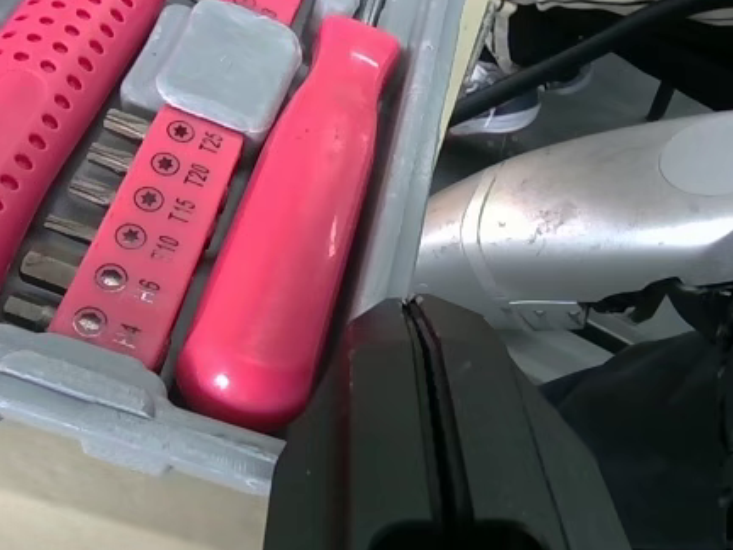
how about the spot at (272, 199), is it farther than 20 centimetres from the camera
(yes/no)
no

At what distance from the camera does the spot at (175, 333) appear? A rough figure will do. Spell it out.
ten centimetres

Please estimate how far the spot at (216, 155) lies from the spot at (175, 333). A rough figure will do. Spell it out.
three centimetres

Give an estimate of the distance between the spot at (112, 382) and the spot at (19, 465). A rough figure will do. Spell it out.
three centimetres

So how far away from us is the spot at (216, 155) in this picture? A rough figure will do. Spell it out.
eleven centimetres

Let me know the depth of the spot at (272, 403). A rough figure will do. Spell it out.
nine centimetres

Guess how far the spot at (19, 465) is from the lens. A rough figure will do. Spell it out.
ten centimetres

At what distance from the camera does the spot at (7, 180) appear? A rough figure will do. Spell it out.
ten centimetres

